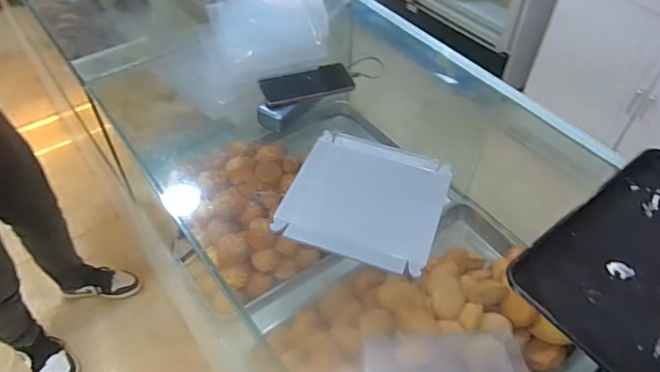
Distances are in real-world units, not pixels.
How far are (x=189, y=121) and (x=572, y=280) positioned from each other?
907mm

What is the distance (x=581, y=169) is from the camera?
67.43 inches

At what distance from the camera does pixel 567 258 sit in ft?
2.231

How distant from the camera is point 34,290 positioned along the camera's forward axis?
1.697 m

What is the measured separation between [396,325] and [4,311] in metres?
1.113

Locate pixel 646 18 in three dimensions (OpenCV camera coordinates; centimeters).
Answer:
(102.9, -54.5, 160.7)

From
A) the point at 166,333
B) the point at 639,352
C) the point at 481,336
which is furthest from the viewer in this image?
the point at 166,333

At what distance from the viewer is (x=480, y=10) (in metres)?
2.170

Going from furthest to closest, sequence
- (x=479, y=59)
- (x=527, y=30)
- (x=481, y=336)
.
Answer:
(x=479, y=59) > (x=527, y=30) > (x=481, y=336)

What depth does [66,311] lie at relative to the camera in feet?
5.531

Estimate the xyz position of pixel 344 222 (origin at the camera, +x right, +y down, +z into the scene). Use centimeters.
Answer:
(2.2, 5.3, 72.4)

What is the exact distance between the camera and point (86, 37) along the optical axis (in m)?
1.490

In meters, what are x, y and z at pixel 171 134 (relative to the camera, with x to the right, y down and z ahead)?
(-0.388, -0.127, 1.213)

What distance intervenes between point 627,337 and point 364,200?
378 mm

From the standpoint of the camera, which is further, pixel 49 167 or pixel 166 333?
pixel 49 167

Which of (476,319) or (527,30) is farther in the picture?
(527,30)

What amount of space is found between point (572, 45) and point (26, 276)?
2.117m

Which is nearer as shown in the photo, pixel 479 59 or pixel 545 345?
pixel 545 345

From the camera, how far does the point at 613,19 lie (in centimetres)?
169.9

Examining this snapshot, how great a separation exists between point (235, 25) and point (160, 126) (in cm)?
43.3

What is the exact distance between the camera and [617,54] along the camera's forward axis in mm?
1741

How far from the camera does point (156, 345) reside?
1613 millimetres

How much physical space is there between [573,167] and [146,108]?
1.410m
